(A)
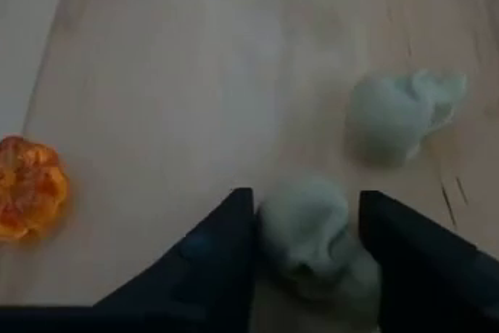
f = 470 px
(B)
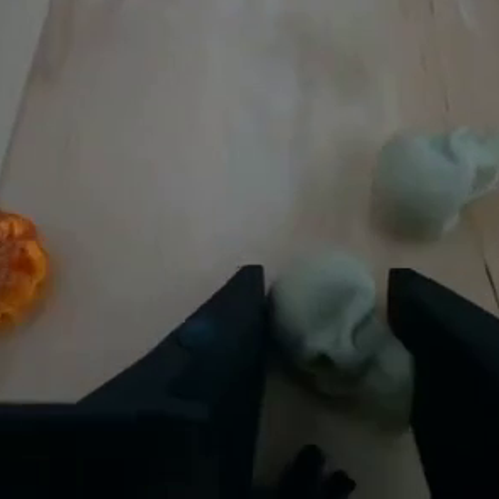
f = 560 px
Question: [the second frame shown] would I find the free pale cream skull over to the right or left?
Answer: right

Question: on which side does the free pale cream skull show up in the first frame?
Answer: right

